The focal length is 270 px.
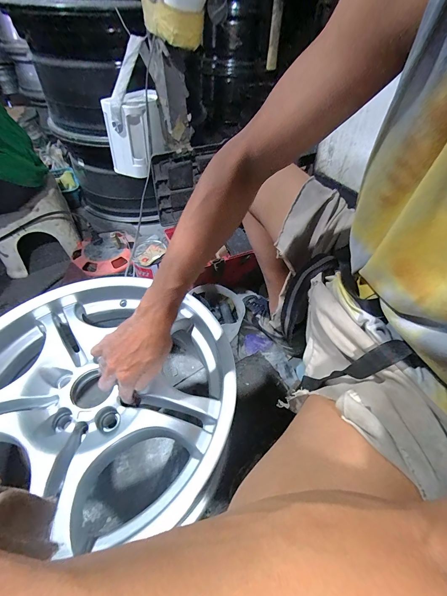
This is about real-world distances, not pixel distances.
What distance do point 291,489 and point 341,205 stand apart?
0.462 metres

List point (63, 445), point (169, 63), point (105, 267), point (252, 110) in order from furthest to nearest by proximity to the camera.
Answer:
point (252, 110), point (105, 267), point (169, 63), point (63, 445)

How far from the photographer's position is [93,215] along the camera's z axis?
1.032m

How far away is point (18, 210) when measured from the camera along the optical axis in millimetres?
688

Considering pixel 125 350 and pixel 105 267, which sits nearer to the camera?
pixel 125 350

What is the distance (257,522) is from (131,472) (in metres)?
0.476

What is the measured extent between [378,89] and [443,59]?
60mm

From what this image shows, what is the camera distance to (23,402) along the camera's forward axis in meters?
0.420

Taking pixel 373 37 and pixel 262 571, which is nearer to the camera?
pixel 262 571

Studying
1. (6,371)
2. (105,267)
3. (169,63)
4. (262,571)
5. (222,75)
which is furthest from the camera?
(222,75)

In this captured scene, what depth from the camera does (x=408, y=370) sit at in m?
0.290

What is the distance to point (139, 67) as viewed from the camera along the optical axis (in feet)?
1.916

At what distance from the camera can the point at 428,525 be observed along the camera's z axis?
5.62 inches

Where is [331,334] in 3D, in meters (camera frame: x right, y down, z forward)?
(0.142, 0.049, 0.354)

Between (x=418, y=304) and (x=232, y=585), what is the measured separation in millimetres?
239

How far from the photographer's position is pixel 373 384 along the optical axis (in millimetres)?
307

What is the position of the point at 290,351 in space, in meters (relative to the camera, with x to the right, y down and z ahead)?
(0.175, 0.139, 0.698)

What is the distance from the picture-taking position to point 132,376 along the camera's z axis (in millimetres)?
375

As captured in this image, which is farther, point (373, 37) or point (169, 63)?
point (169, 63)

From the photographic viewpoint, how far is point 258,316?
70.4 centimetres

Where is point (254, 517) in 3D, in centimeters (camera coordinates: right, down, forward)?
(1.6, 11.5, 14.1)

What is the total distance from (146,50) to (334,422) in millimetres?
765

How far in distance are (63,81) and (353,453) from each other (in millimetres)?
981
